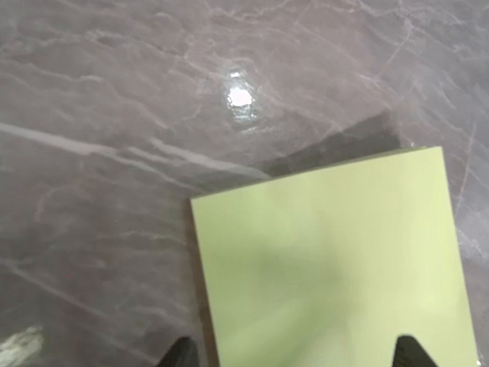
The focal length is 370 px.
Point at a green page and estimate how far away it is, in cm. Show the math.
Position in the image: (329, 247)
Endpoints: (216, 337), (466, 293)
Size in pixels = sqrt((466 - 216)^2 + (337 - 293)^2) = 254 px
Physical size: about 7.9 cm
Distance = focal length * physical size / size in pixels = 370 * 7.9 / 254 = 11.5 cm
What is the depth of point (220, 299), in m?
0.101
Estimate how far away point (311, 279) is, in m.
0.108
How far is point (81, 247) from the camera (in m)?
0.097
